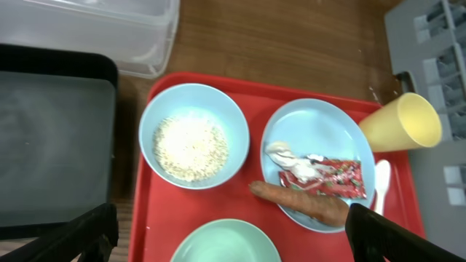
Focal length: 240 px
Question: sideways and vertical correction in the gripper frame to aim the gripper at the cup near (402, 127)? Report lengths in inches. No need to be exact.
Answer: 9in to the right and 2in down

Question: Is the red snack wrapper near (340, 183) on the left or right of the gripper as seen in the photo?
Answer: right

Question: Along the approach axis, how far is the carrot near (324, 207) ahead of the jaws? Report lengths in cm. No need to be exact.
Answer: approximately 14cm

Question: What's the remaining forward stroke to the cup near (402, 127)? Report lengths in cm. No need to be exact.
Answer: approximately 20cm

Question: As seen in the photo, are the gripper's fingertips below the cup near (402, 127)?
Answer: yes

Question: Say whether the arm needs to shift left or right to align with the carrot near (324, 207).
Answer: right

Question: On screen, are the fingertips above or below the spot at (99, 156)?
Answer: below

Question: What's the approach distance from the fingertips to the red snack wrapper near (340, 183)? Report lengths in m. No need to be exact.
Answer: approximately 0.20m

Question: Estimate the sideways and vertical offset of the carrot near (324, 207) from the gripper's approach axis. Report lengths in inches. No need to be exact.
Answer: 4in to the right and 5in down

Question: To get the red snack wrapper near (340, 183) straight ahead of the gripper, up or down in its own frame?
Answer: down

